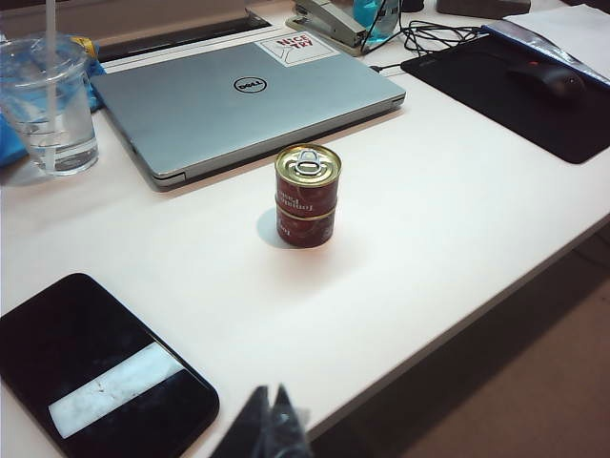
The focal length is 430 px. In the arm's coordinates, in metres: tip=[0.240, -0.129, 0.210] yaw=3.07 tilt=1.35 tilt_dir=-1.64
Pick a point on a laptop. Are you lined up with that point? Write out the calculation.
Laptop: at (200, 114)
Spot straight below the gripper: below the image
Offset right in the image: about -0.122 m
Offset up in the image: about 0.400 m
Image right, in the arm's axes = (cos(yaw), sin(yaw)) = (cos(3.07), sin(3.07)) = (-0.997, 0.072)
Image up, in the arm's axes = (-sin(yaw), cos(yaw)) = (-0.072, -0.997)
Move = offset right * image right + offset up * image up = -0.122 * (-0.997, 0.072) + 0.400 * (-0.072, -0.997) = (0.093, -0.408) m
Goal = tip + move = (0.240, -0.129) + (0.093, -0.408) = (0.333, -0.537) m
Length of the move = sqrt(0.093^2 + (-0.408)^2) = 0.418 m
Lined up (within 0.02 m)? 0.418 >= 0.02, so no
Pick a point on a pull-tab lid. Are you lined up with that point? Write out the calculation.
Pull-tab lid: at (306, 164)
Spot straight below the gripper: below the image
Offset right in the image: about 0.000 m
Offset up in the image: about 0.251 m
Image right, in the arm's axes = (cos(yaw), sin(yaw)) = (cos(3.07), sin(3.07)) = (-0.997, 0.072)
Image up, in the arm's axes = (-sin(yaw), cos(yaw)) = (-0.072, -0.997)
Move = offset right * image right + offset up * image up = 0.000 * (-0.997, 0.072) + 0.251 * (-0.072, -0.997) = (-0.018, -0.250) m
Goal = tip + move = (0.240, -0.129) + (-0.018, -0.250) = (0.222, -0.379) m
Length of the move = sqrt((-0.018)^2 + (-0.250)^2) = 0.251 m
Lined up (within 0.02 m)? 0.251 >= 0.02, so no
